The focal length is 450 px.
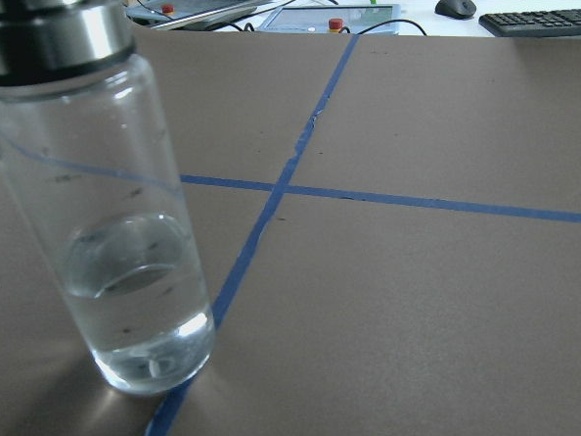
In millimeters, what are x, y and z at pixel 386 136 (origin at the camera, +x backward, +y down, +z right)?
(-408, -73, 87)

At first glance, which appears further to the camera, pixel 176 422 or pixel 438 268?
pixel 438 268

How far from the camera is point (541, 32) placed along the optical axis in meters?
0.896

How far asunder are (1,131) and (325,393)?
0.168m

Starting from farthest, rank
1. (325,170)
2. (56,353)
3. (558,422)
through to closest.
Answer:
1. (325,170)
2. (56,353)
3. (558,422)

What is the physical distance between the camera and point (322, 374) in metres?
0.220

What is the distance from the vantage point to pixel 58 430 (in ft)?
0.670

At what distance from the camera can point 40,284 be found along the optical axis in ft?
0.917

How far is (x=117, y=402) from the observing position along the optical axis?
21.4 cm

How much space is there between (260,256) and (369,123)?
0.664 feet

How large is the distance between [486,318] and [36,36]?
23.5cm

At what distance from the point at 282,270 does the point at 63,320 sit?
0.128 metres

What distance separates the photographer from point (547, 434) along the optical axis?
19.2 cm

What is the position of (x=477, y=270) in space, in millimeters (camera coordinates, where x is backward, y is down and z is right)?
(-270, 32, 112)

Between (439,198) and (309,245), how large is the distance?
0.107 meters

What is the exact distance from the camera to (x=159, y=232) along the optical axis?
0.590 feet

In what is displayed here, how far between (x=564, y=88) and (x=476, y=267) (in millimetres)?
313

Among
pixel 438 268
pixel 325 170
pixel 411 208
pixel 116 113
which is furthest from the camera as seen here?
pixel 325 170

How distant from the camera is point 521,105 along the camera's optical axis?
1.459 feet

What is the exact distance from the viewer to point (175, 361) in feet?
0.696

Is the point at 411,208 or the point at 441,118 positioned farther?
the point at 441,118

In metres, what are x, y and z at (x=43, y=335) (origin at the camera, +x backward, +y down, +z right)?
(-0.248, 0.064, -0.135)

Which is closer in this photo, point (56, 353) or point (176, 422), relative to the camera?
point (176, 422)
